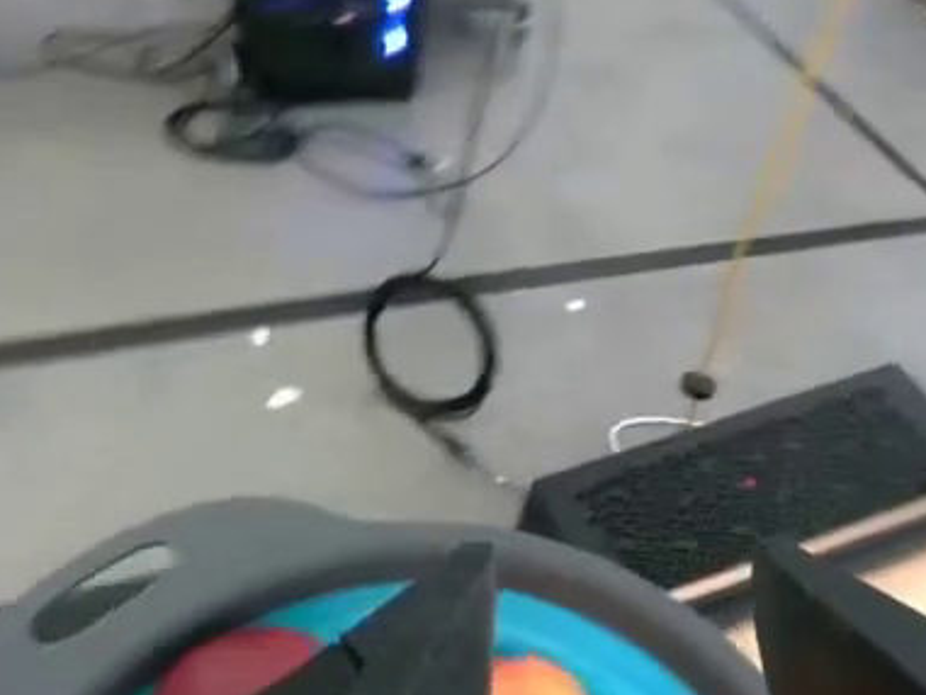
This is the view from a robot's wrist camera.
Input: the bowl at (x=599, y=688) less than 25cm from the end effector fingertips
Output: Yes.
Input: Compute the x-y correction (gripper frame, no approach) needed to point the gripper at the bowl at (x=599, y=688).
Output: 0.4cm right, 8.8cm down.
